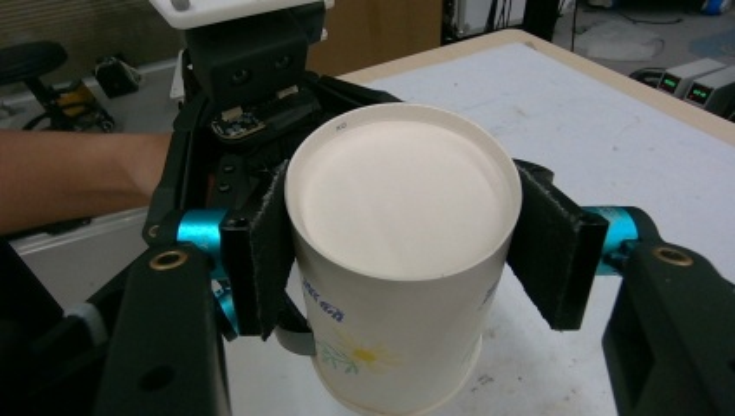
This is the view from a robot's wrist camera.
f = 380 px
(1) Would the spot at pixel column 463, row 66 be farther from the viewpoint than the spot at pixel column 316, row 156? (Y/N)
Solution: Y
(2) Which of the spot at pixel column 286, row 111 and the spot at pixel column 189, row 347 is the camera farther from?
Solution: The spot at pixel column 286, row 111
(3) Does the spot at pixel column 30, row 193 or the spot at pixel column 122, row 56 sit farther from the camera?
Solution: The spot at pixel column 122, row 56
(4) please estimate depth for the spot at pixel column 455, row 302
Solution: 80 mm
